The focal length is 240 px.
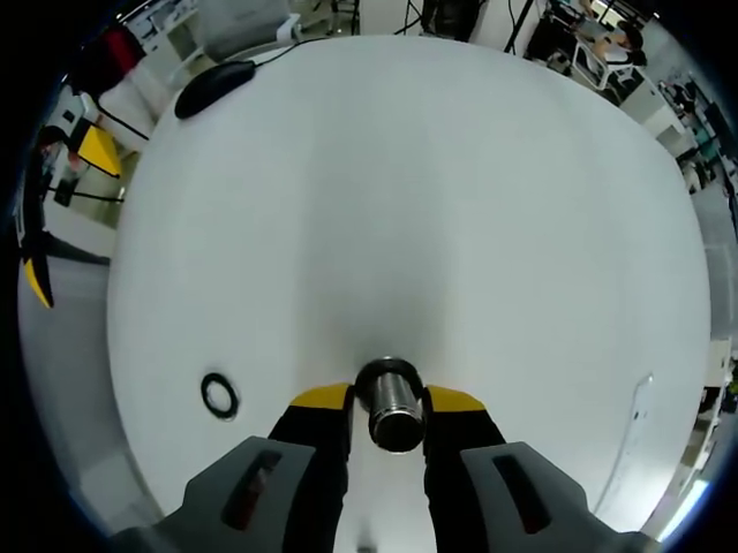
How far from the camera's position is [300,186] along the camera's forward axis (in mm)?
151

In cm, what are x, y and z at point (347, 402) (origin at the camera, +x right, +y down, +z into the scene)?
(-1.2, 4.8, 8.9)

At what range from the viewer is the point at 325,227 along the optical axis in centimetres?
14.6

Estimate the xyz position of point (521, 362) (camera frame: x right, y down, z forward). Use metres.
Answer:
(0.093, 0.052, 0.133)

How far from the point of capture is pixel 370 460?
124 mm

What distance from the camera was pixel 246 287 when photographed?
140mm

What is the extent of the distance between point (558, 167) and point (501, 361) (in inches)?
6.90

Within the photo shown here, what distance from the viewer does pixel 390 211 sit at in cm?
14.8

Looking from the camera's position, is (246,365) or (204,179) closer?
(246,365)

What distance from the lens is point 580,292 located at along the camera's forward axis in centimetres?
14.0

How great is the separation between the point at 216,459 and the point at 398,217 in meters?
0.227

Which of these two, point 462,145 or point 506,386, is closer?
point 506,386

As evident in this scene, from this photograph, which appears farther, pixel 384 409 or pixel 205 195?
pixel 205 195

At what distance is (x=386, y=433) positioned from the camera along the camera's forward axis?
6.6 cm

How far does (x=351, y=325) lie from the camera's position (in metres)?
0.137

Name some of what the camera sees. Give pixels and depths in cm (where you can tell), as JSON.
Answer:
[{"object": "black mouse", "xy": [220, 78]}, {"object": "large upright bolt", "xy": [392, 413], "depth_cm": 6.9}]

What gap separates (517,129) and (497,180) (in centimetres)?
7.3

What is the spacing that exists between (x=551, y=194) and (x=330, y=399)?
208mm
